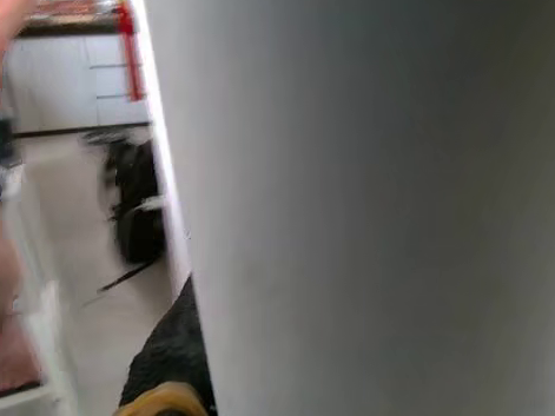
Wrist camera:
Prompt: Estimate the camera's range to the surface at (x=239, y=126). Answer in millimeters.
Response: 47 millimeters

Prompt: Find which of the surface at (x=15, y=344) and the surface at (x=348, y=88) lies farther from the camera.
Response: the surface at (x=15, y=344)

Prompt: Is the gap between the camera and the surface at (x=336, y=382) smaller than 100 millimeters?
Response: yep

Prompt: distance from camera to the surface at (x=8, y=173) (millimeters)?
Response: 847 millimeters

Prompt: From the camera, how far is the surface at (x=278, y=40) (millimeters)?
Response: 42 millimeters

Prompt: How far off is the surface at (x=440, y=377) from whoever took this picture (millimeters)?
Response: 53 millimeters

